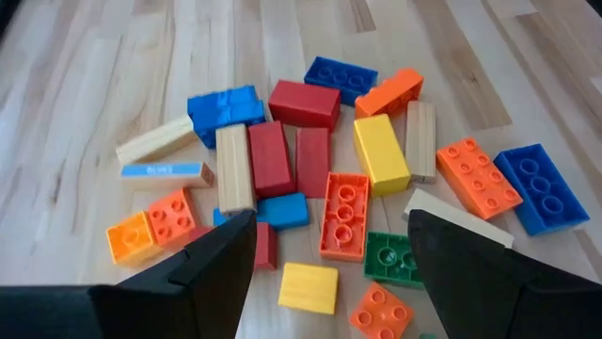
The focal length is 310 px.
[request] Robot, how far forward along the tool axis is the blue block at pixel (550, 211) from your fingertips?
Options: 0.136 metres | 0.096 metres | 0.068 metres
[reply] 0.096 metres
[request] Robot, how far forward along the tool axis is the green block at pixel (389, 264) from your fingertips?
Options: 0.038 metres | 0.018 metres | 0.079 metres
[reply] 0.079 metres
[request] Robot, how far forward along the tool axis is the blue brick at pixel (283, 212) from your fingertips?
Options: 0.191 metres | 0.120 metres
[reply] 0.120 metres
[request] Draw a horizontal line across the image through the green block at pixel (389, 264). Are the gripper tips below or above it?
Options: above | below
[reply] above
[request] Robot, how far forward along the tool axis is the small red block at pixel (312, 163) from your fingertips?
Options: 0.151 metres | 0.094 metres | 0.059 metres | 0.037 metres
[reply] 0.151 metres
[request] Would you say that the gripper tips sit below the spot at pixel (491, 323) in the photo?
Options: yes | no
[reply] no
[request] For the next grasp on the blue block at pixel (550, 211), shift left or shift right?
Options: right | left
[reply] right
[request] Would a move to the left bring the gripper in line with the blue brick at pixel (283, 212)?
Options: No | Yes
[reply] Yes
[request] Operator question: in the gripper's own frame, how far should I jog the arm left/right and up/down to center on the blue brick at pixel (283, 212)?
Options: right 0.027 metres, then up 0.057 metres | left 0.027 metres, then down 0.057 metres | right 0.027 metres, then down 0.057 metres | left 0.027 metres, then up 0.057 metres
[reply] left 0.027 metres, then down 0.057 metres
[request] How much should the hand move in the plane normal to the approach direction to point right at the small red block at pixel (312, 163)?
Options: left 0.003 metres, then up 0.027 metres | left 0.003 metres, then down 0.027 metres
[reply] left 0.003 metres, then down 0.027 metres
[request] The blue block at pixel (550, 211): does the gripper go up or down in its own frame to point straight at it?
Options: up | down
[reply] down
